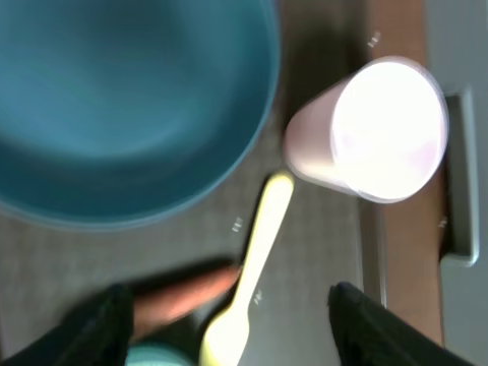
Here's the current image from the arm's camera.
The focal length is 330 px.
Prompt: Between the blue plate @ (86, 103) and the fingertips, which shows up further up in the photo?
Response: the blue plate @ (86, 103)

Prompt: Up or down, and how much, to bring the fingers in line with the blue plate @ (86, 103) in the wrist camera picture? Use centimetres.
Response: up 2.4

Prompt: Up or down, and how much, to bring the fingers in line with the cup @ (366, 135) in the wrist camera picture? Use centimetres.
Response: up 1.4

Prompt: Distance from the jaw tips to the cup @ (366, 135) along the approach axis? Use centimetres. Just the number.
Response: 11.1

